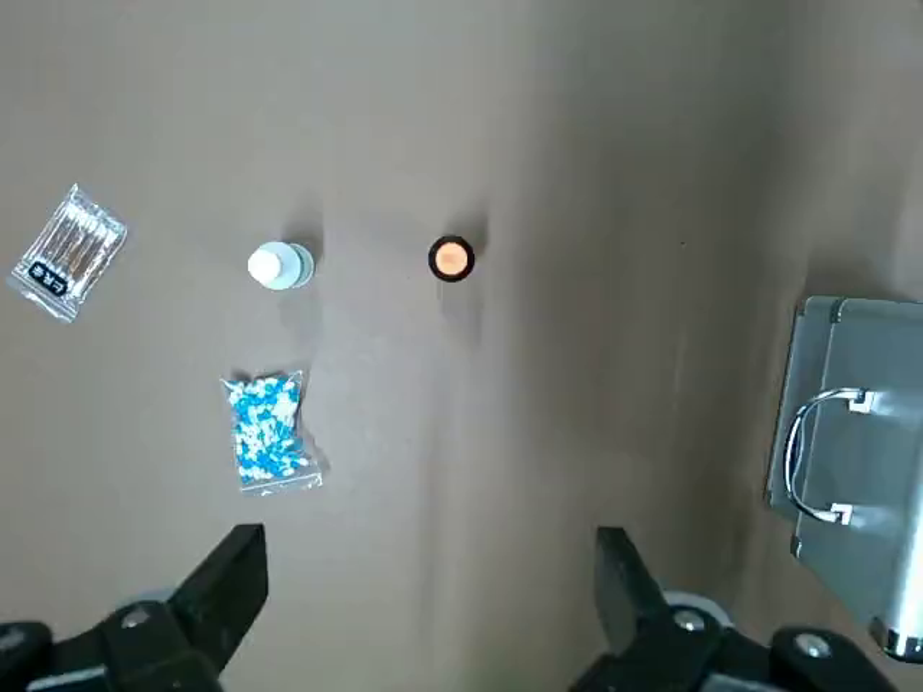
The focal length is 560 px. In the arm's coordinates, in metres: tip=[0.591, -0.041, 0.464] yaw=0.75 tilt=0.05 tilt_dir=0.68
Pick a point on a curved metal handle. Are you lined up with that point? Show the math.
Curved metal handle: pixel (857, 397)
Going straight down, the gripper lands at: (442, 345)
Gap right in the image ~ 0.326 m
Gap up in the image ~ -0.022 m
Image right, in the arm's axes = (cos(yaw), sin(yaw)) = (cos(0.75), sin(0.75)) = (0.732, 0.682)
Image up, in the arm's axes = (-sin(yaw), cos(yaw)) = (-0.682, 0.732)
Move = gap right * image right + gap up * image up = 0.326 * (0.732, 0.682) + (-0.022) * (-0.682, 0.732) = (0.254, 0.206) m
New position = tip + move = (0.591, -0.041) + (0.254, 0.206) = (0.845, 0.165) m
Distance to move = sqrt(0.254**2 + 0.206**2) = 0.327 m
Lined up (within 0.02 m)? 0.327 >= 0.02, so no
